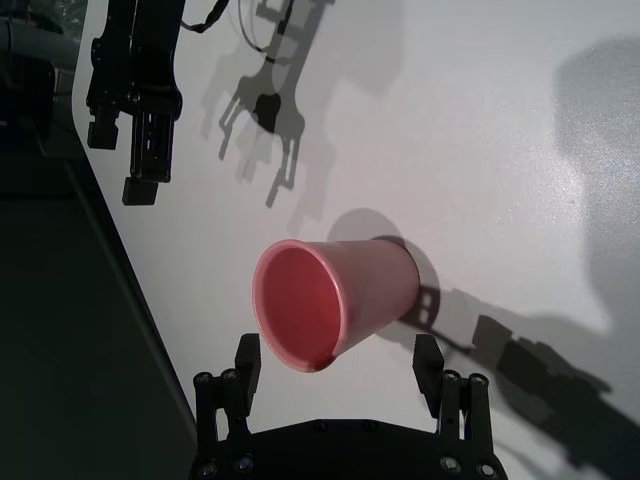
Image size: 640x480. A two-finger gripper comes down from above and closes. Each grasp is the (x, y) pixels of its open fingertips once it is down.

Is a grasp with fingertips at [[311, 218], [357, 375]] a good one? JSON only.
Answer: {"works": true}

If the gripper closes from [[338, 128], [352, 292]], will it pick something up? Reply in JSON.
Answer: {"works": false, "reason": "slips"}

